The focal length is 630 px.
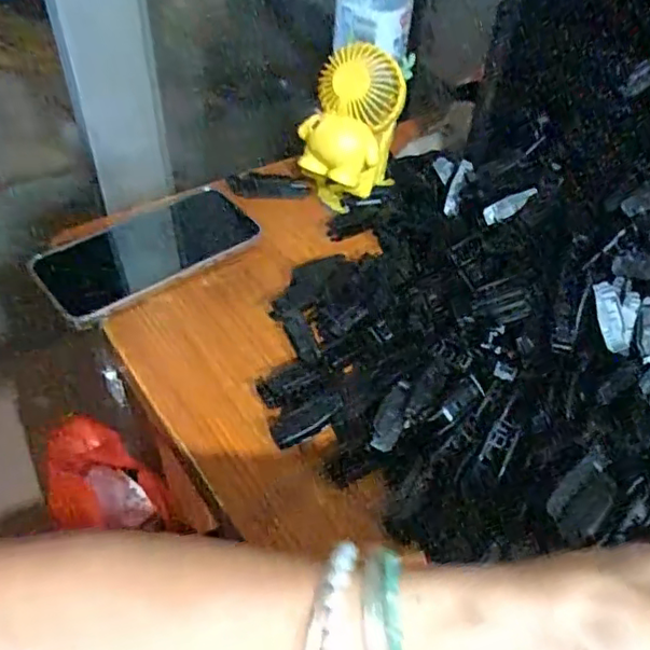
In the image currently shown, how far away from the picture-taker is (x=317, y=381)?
17.15 inches

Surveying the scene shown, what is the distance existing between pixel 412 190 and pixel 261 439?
267mm

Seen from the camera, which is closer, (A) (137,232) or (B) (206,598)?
(B) (206,598)

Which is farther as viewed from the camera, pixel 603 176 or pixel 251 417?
pixel 603 176

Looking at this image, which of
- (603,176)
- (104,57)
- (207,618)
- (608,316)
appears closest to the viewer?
(207,618)

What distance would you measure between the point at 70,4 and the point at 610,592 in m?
0.516

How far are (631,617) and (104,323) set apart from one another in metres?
0.378

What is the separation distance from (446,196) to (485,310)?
0.423ft

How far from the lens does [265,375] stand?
45.0 cm

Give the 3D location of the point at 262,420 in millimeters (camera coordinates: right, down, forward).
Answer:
(-41, 63, 426)

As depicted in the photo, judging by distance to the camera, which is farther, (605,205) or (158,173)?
(158,173)

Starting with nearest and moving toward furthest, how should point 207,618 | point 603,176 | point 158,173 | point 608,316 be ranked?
point 207,618 < point 608,316 < point 603,176 < point 158,173

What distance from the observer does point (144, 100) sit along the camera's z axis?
578 millimetres

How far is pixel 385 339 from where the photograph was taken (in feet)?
1.449

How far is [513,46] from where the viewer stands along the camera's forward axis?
479mm

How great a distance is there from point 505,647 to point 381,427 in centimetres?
17.6

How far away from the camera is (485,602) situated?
0.232 metres

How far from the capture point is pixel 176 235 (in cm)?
54.3

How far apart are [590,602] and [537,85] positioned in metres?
0.423

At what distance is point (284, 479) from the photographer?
1.292 feet

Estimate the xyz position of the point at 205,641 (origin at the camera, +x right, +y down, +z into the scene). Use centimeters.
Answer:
(-4.6, 12.4, 25.7)

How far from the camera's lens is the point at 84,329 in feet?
1.548

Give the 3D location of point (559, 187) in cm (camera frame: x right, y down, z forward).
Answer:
(18.3, -10.7, 47.8)
